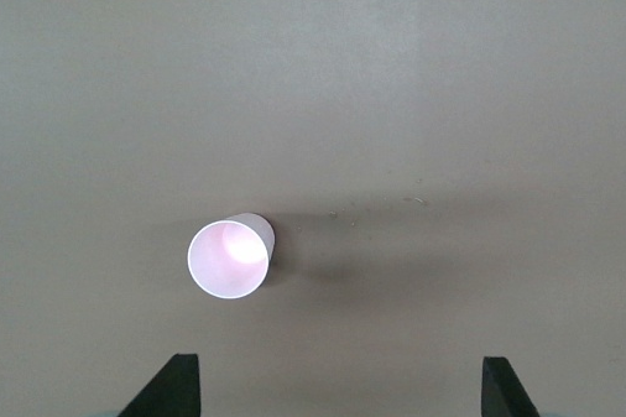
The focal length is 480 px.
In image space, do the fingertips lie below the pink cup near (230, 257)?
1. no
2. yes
2
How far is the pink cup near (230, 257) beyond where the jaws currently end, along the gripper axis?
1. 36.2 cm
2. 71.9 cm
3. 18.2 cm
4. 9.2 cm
1
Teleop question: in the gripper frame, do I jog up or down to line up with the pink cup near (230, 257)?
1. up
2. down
2
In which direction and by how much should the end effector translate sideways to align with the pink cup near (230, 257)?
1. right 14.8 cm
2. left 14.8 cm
2
